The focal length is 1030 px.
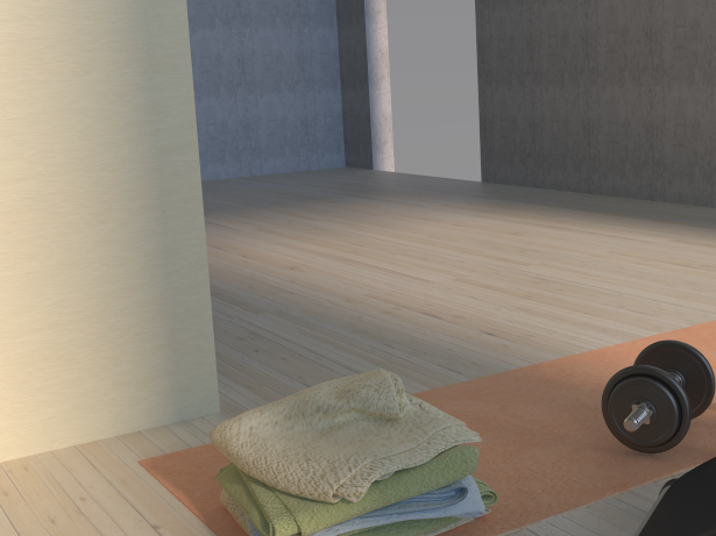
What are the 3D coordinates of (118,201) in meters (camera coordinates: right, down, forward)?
(-0.51, -0.14, 2.23)

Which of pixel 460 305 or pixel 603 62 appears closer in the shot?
pixel 460 305

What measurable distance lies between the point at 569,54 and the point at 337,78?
9.21ft

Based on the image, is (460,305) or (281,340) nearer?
(281,340)

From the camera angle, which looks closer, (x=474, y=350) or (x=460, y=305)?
(x=474, y=350)

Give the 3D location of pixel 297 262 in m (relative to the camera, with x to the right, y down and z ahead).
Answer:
(-0.25, -0.02, 4.26)

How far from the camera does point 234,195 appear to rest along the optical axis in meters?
6.77

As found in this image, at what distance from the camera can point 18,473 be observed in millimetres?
2114

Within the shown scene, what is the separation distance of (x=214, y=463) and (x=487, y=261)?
2.15m

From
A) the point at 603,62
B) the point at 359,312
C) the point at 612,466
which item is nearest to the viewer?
the point at 612,466

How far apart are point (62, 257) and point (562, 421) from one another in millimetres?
1105

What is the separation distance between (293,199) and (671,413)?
466cm

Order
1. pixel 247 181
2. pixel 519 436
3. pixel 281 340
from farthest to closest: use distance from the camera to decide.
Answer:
pixel 247 181 > pixel 281 340 > pixel 519 436

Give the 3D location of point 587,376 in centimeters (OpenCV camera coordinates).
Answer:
(56, 26, 249)

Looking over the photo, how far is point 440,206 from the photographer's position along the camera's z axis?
5.72 meters

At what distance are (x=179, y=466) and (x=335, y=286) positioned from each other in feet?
5.58

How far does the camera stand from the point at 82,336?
2230 mm

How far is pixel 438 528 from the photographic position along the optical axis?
169 cm

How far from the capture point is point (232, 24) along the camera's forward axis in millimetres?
7819

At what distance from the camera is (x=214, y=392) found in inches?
94.4

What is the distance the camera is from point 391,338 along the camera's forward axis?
2.96 metres

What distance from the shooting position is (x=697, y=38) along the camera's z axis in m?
5.04

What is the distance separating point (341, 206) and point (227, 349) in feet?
10.0
